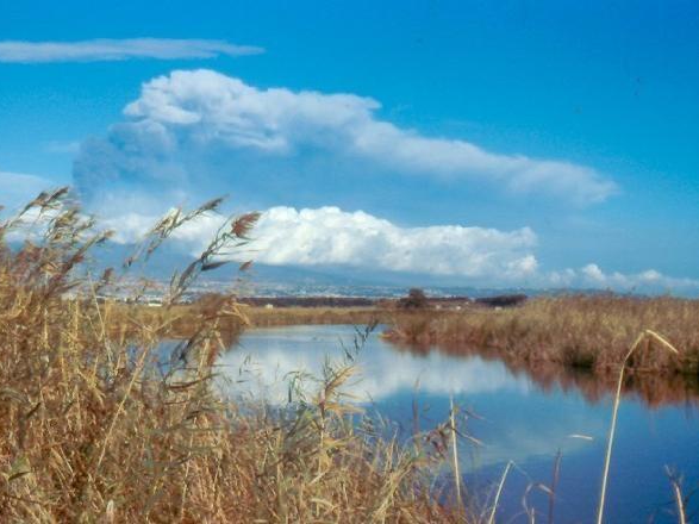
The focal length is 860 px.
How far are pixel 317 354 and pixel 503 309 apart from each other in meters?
9.33

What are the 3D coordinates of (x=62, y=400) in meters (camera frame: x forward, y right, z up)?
(3.15, -1.04, -0.51)

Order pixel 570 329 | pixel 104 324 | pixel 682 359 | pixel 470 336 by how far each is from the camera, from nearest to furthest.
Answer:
pixel 104 324
pixel 682 359
pixel 570 329
pixel 470 336

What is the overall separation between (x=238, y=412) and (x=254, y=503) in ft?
8.23

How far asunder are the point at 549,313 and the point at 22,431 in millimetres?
16276

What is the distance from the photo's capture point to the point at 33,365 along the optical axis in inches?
123

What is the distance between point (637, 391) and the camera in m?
11.5

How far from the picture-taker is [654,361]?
1277 centimetres

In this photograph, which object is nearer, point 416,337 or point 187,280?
point 187,280

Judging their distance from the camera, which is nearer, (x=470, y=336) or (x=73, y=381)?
(x=73, y=381)

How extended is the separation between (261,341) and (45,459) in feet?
49.5

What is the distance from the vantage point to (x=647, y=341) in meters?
12.6

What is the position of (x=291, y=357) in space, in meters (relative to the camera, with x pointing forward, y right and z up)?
(12.81, -0.86, -1.42)

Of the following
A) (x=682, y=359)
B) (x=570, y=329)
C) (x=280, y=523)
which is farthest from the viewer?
(x=570, y=329)

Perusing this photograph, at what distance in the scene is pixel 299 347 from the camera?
15.8 metres

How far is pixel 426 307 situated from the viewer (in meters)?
25.1

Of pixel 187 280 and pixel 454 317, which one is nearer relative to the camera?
pixel 187 280

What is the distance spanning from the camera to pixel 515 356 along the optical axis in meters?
16.7

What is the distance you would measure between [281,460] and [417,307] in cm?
2278

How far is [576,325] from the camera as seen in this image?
1556cm

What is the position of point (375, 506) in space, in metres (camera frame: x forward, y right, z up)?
(2.64, 0.08, -0.75)

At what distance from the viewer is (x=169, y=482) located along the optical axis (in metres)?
2.89

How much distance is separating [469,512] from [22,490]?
103 inches
